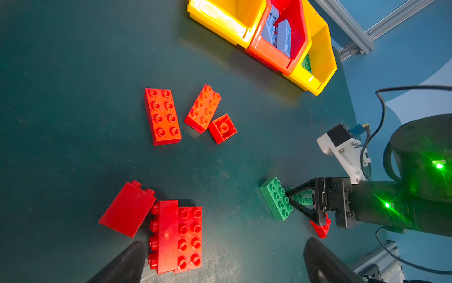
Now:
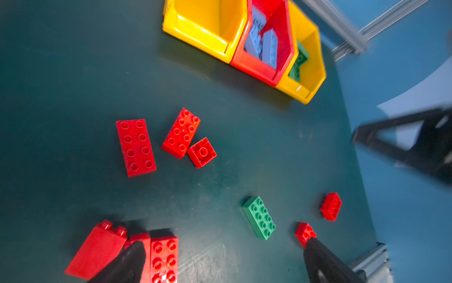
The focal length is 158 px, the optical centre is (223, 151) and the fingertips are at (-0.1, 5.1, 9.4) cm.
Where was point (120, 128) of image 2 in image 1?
[149, 95]
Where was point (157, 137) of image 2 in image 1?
[180, 110]
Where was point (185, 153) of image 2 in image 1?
[207, 127]
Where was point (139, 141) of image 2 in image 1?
[166, 109]
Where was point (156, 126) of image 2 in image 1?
[179, 100]
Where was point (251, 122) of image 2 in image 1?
[265, 107]
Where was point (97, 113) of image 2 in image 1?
[126, 81]
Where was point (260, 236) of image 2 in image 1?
[277, 216]
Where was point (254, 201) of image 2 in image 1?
[272, 181]
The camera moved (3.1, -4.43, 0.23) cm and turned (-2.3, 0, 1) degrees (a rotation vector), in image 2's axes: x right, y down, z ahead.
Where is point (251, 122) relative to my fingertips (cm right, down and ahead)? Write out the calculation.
Same point in image 1: (265, 107)
Lens distortion: small, but non-square pixels can throw off triangulation
Depth by eye ≈ 32.8 cm
Right of the camera ≈ 5.9 cm
Down from the camera ≈ -5.8 cm
Offset = (right, down, depth) − fingertips = (5.9, -5.8, 32.8) − (-0.1, 5.1, 9.4) = (6.0, -10.9, 23.4) cm
Between the fingers? no
